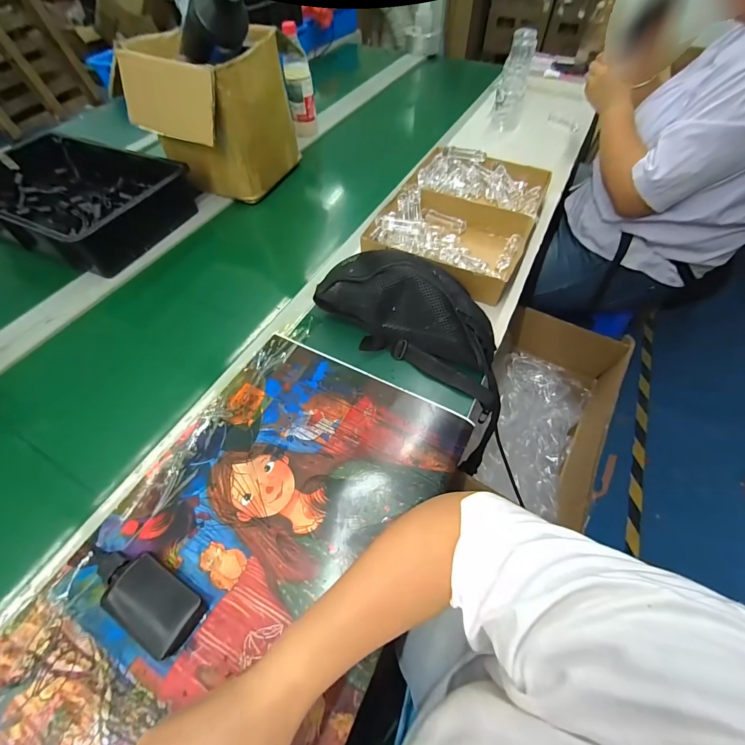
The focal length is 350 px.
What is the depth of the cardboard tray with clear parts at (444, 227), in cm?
67.4
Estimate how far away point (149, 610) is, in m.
0.33
